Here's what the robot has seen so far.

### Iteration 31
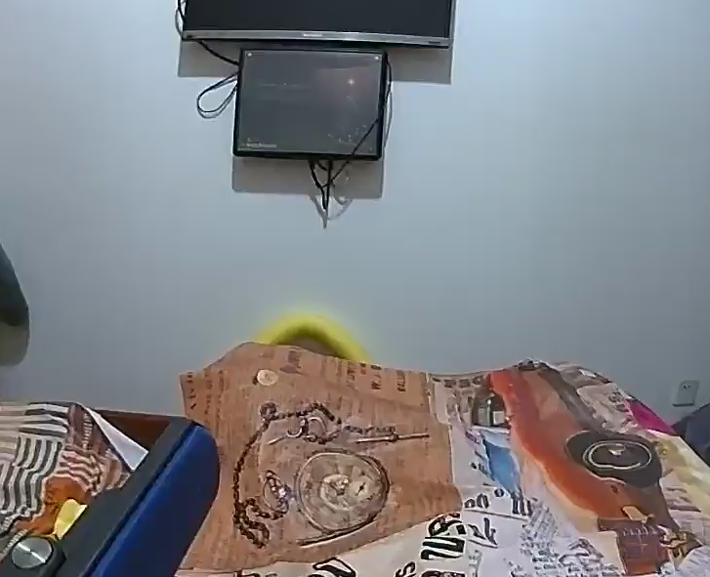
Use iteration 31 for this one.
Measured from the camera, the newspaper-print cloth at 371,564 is 0.558 meters away.
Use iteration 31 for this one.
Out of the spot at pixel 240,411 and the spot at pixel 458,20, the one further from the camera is the spot at pixel 458,20.

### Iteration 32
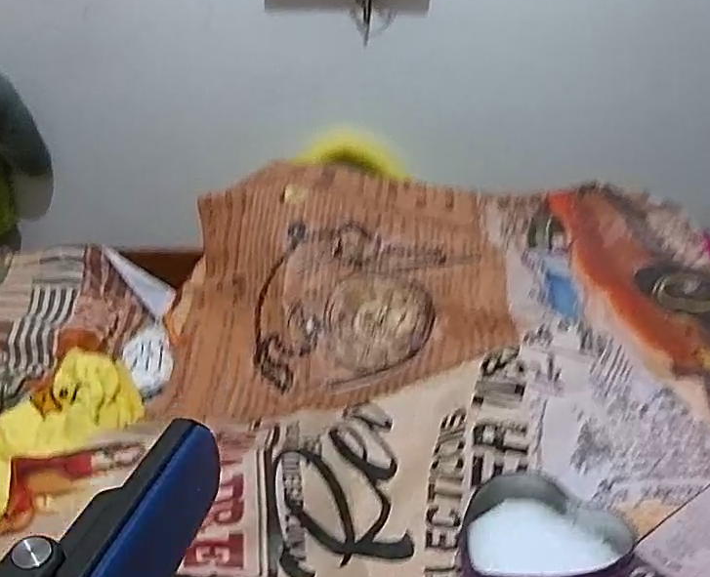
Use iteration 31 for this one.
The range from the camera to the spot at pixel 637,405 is 0.976 meters.

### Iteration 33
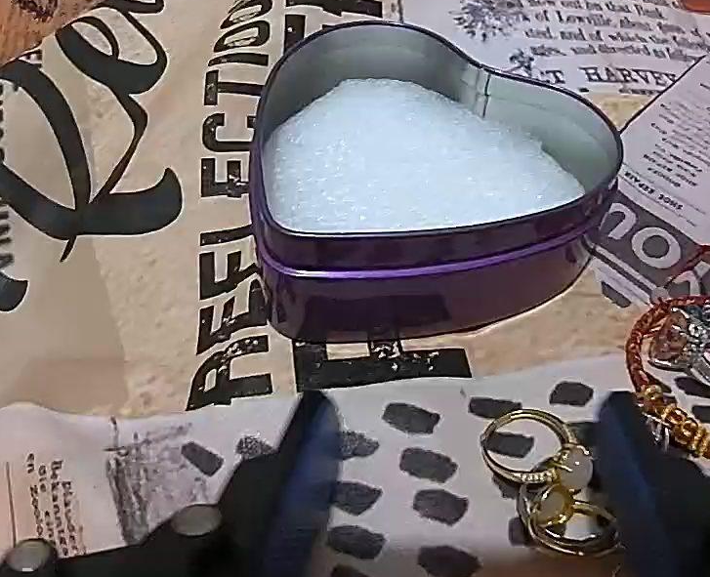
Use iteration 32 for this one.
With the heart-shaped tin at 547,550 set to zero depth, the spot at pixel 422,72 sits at 1.157 meters.
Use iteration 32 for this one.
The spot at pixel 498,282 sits 0.701 meters from the camera.
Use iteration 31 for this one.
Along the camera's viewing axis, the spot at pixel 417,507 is 0.719 meters out.
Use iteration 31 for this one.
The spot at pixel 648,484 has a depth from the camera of 0.782 meters.
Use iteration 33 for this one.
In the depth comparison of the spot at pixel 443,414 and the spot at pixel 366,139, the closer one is the spot at pixel 443,414.
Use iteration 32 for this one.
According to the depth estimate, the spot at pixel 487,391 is 0.470 meters from the camera.
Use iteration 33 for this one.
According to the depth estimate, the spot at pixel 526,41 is 0.226 meters from the camera.
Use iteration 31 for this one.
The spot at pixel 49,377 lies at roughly 1.744 meters from the camera.
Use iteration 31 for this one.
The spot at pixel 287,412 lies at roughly 0.853 meters from the camera.
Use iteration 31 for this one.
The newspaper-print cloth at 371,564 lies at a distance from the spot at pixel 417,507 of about 0.173 meters.
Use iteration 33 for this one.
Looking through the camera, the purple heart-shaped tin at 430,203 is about 0.149 meters away.
